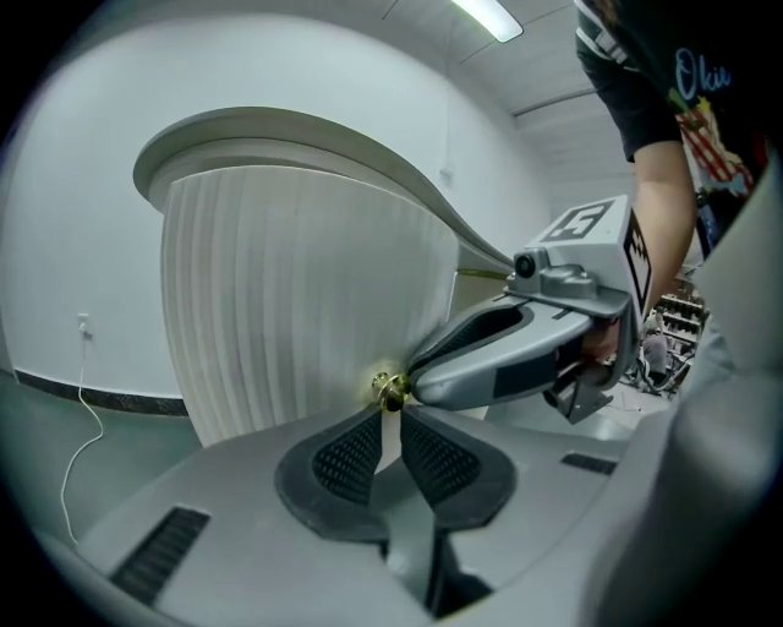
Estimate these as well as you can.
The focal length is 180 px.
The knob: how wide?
It measures about 0.020 m.

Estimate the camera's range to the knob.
Looks like 0.094 m.

